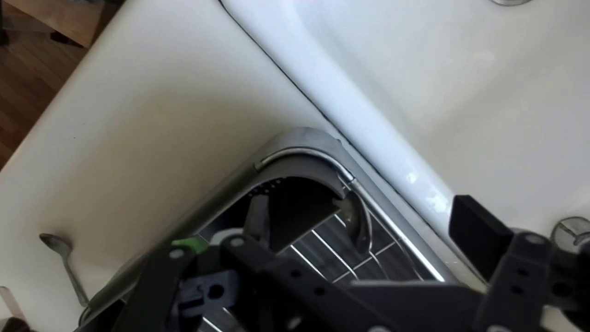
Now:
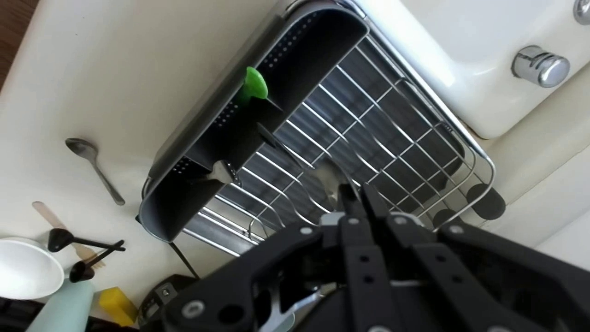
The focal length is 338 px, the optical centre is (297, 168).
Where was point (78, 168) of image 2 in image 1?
[50, 261]
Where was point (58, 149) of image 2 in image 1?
[34, 239]
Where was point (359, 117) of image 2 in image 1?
[355, 267]
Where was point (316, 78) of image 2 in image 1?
[283, 242]
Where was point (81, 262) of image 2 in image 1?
out of view
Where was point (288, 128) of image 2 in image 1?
hidden
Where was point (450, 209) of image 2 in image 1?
out of view
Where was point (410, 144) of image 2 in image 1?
hidden
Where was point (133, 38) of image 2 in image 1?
[127, 147]
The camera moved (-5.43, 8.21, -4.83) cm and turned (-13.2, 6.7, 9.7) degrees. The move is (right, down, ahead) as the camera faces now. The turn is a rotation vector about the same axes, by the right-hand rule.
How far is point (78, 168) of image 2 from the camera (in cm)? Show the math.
In image 1: (50, 261)
Lens distortion: small
With the camera's turn undone = (50, 261) rotated by (13.2, -6.7, -9.7) degrees = (13, 231)
Shift in x = 13 − 78 = -65 px
Pixels from centre = 13 − 297 = -284 px
Depth = (focal length × move right − pixels from centre × move ahead) ÷ shift = (338 × (-5.43) − (-284) × (-4.83)) ÷ (-65) = (-1835.34 − 1371.72) ÷ (-65) = -3207.06 ÷ (-65) = 49.3 cm
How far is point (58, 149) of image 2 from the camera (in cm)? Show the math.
In image 1: (34, 239)
Lens distortion: small
With the camera's turn undone = (34, 239) rotated by (13.2, -6.7, -9.7) degrees = (-13, 213)
Shift in x = -13 − 58 = -71 px
Pixels from centre = -13 − 297 = -310 px
Depth = (focal length × move right − pixels from centre × move ahead) ÷ shift = (338 × (-5.43) − (-310) × (-4.83)) ÷ (-71) = (-1835.34 − 1497.3) ÷ (-71) = -3332.64 ÷ (-71) = 46.9 cm
